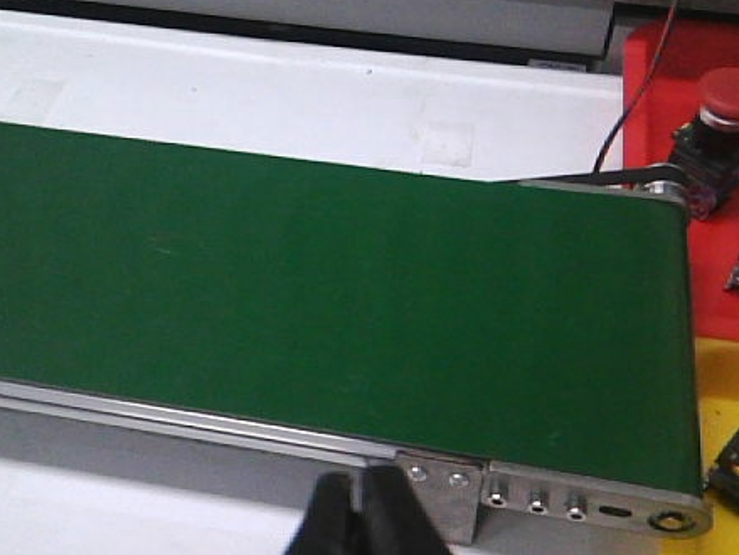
(1) Give me the depth of the spot at pixel [630, 93].
Solution: 505 millimetres
(2) How far back from the lens is the spot at pixel [610, 165]?
Solution: 496 millimetres
(3) What distance separates the spot at pixel [101, 496] from the camera?
Solution: 372 millimetres
(4) Say which is more distant from the camera: the spot at pixel [216, 138] or the spot at pixel [212, 243].
Solution: the spot at pixel [216, 138]
(5) Estimate the camera's range to the spot at pixel [337, 290].
Solution: 357 millimetres
(6) How far into the scene is the spot at pixel [682, 259], counting from the camera?
Solution: 368 millimetres
(7) how far away is the spot at pixel [212, 243] from the spot at pixel [610, 165]
Solution: 249 millimetres
(8) Can you measure the spot at pixel [101, 496] to the spot at pixel [630, 93]?
Solution: 372 millimetres
